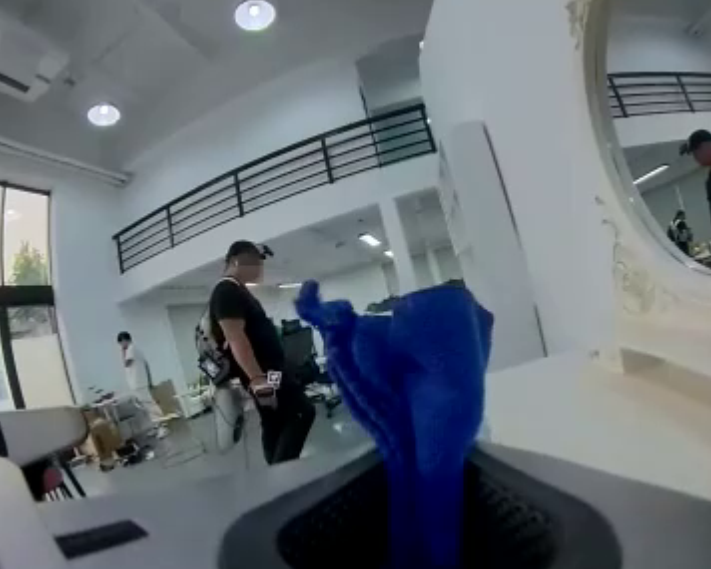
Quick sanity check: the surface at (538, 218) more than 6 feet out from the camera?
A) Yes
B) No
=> B
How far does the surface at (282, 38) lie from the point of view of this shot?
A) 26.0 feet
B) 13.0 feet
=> B
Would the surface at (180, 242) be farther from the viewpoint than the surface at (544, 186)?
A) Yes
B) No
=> A
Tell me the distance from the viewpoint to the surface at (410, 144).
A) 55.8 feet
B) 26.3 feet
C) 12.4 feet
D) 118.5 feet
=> C
